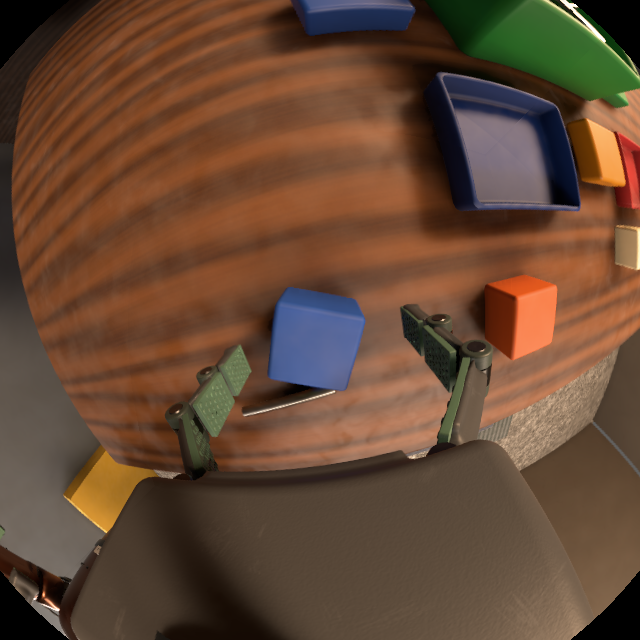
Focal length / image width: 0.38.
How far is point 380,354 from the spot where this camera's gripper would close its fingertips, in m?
0.075

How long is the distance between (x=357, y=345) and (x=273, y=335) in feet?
0.184

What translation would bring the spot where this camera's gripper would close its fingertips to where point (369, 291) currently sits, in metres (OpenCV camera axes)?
(0.040, -0.042, 0.030)

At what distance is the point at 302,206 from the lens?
17.7 cm

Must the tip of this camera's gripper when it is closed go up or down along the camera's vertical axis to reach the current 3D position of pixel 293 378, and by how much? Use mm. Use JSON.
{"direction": "down", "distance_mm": 24}

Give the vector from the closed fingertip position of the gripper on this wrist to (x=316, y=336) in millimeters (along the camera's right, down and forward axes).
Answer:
(-3, -7, -10)

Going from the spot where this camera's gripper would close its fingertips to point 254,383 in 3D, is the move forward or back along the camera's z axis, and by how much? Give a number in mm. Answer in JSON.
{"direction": "forward", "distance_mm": 63}

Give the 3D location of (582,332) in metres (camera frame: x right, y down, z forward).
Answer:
(0.385, 0.018, 0.209)

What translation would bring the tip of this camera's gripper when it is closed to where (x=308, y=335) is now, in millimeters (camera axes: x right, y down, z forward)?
(-9, -8, -11)

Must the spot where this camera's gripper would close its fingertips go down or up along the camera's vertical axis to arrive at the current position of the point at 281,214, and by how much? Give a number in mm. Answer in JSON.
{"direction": "up", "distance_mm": 101}

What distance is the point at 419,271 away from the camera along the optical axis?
0.631ft

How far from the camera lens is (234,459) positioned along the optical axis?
0.277 metres

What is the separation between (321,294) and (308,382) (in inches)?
2.67

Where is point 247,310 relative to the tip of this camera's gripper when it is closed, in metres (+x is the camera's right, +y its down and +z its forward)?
(-0.064, -0.026, 0.037)

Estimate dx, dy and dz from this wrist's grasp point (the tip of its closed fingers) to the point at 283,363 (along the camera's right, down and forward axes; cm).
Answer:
(-2.6, 1.2, -0.3)

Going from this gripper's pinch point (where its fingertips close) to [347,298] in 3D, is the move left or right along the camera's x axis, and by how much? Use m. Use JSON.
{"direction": "right", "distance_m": 0.021}

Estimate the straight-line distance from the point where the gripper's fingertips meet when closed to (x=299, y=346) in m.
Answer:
0.017

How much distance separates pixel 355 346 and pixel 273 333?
55mm

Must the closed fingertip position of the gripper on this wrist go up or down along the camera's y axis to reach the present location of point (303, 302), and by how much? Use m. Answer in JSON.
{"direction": "up", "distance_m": 0.030}

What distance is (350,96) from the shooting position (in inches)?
5.57
